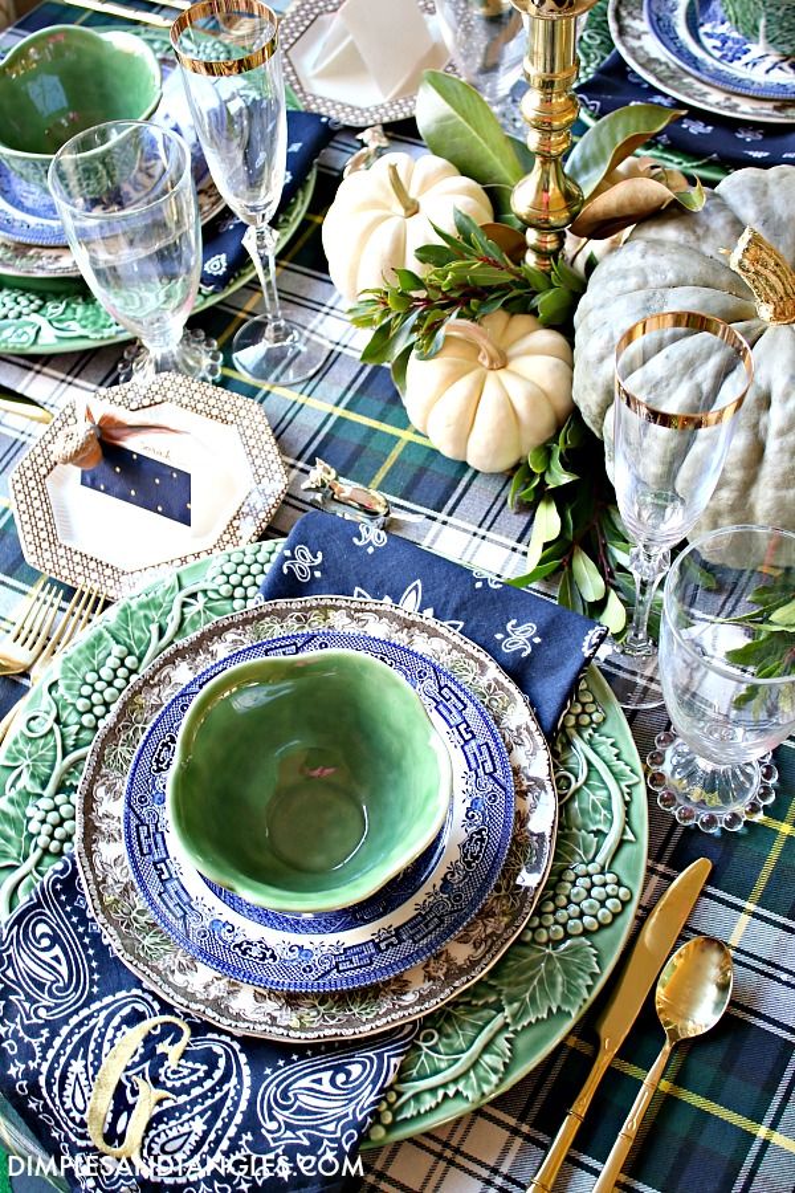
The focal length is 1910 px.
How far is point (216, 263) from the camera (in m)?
1.113
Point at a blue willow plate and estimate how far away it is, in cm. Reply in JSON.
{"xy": [343, 931], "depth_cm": 79.3}
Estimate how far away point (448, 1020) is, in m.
0.792
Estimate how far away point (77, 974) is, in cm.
80.5
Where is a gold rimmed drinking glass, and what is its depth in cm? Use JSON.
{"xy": [668, 457], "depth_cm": 83.9}
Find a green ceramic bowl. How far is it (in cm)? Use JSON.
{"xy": [308, 780], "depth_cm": 84.7}
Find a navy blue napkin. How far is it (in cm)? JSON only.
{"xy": [443, 597], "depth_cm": 90.9}
